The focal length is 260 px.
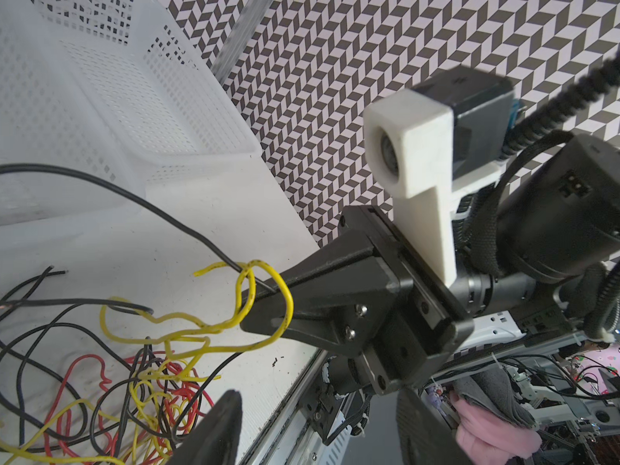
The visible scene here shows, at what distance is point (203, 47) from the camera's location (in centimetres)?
73.4

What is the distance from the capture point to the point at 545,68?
50.6 centimetres

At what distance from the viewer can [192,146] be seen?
565 mm

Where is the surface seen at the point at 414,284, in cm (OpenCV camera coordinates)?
(5.6, 2.6, 13.8)

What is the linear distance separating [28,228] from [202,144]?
330mm

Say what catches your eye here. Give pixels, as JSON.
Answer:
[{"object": "black cable", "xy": [18, 165]}, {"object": "yellow cable", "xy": [288, 306]}]

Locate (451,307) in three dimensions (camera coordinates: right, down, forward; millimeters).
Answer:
(70, 35, 127)

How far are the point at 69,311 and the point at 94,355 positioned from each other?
54mm

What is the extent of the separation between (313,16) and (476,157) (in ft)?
2.374

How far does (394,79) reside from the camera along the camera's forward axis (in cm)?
62.0

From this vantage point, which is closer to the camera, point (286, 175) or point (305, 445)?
point (305, 445)

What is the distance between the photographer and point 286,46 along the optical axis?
71.4 centimetres

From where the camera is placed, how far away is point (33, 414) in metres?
0.222

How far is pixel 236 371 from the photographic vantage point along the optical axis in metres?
0.368

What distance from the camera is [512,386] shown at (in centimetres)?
60.6

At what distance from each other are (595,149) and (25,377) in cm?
45.3

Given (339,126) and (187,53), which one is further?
(339,126)

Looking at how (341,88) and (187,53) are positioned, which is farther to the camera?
(341,88)
